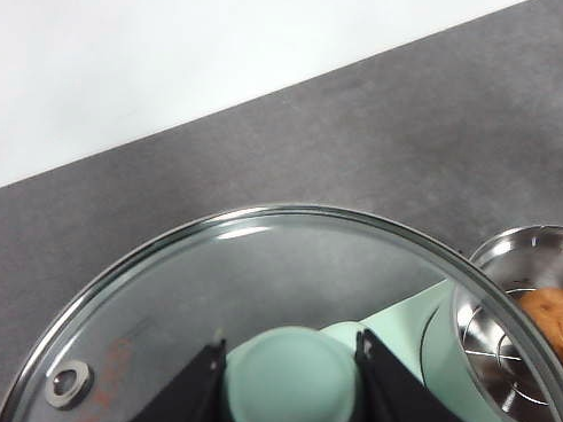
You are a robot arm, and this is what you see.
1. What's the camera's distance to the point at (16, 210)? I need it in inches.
Looks like 21.0 inches.
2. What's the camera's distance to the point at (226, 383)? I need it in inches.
Looks like 4.0 inches.
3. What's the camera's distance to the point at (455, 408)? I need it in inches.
Looks like 13.4 inches.
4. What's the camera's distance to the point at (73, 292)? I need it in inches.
Looks like 19.0 inches.
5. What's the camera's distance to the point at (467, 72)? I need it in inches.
Looks like 26.1 inches.
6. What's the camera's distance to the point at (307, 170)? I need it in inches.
Looks like 22.4 inches.
